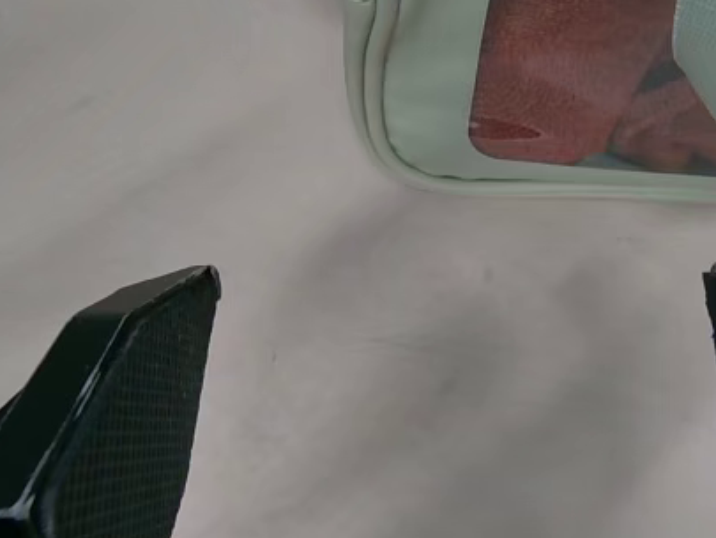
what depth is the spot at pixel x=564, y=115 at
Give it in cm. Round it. Roughly 17 cm from the viewpoint.
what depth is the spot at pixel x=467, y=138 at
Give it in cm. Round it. Roughly 18 cm from the viewpoint.
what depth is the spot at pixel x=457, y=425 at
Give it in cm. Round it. Roughly 17 cm from the viewpoint.
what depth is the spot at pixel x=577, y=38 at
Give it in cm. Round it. Roughly 15 cm from the viewpoint.
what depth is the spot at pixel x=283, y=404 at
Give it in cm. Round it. Roughly 18 cm from the viewpoint.
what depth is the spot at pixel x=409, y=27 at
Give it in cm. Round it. Roughly 14 cm from the viewpoint.
